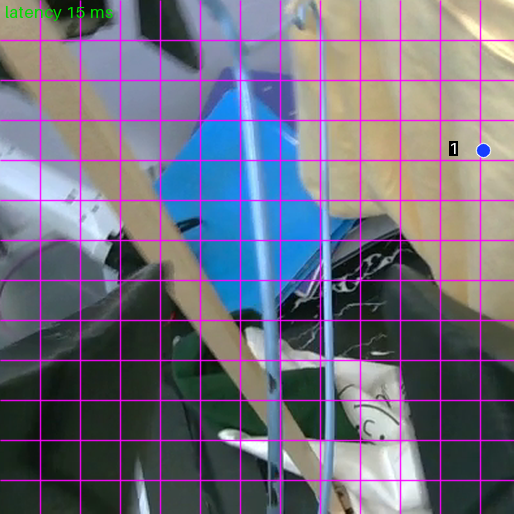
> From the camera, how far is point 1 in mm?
233 mm
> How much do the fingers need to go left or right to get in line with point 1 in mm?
Right by 96 mm
